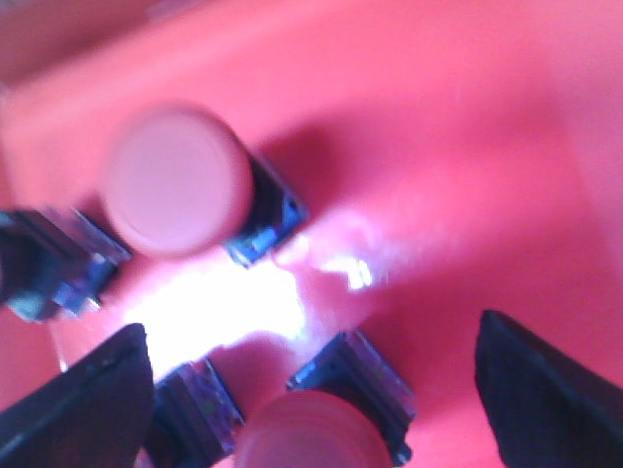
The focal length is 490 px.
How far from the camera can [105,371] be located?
0.308ft

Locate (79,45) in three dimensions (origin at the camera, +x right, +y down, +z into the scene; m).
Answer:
(-0.097, -0.079, 0.207)

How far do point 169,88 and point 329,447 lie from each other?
0.519 feet

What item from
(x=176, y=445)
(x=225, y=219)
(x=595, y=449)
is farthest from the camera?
(x=176, y=445)

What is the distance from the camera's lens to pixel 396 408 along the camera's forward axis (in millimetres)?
162

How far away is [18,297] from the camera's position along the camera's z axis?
179mm

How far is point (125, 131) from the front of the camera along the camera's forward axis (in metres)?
0.13

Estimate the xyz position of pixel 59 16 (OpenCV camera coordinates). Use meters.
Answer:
(-0.094, -0.081, 0.185)

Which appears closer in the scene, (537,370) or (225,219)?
(537,370)

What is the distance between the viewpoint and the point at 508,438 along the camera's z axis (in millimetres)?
104

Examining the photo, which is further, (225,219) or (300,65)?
(300,65)

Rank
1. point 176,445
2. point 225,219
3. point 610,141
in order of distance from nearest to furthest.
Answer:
point 225,219
point 610,141
point 176,445

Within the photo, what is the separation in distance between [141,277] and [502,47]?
168 mm

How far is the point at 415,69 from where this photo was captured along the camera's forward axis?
0.18m

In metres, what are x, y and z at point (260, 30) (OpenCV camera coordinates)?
(-0.021, -0.082, 0.199)

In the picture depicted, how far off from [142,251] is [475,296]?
0.382 feet

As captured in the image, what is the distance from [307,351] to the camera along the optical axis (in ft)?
0.64

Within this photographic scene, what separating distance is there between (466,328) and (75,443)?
0.447 feet

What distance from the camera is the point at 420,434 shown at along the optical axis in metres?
0.19

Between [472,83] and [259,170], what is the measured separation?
0.277ft

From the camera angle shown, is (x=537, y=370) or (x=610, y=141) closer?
(x=537, y=370)

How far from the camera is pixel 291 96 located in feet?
0.65

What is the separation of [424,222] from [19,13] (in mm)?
164
